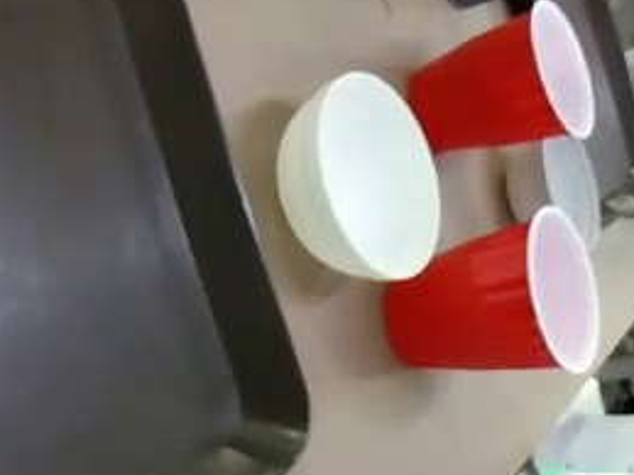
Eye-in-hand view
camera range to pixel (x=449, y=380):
57.6 centimeters.
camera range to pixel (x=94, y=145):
36.9 centimeters.
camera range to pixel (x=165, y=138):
40.1 centimeters.
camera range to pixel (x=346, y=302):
50.2 centimeters.
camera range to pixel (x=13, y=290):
32.2 centimeters.
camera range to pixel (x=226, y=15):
46.6 centimeters.
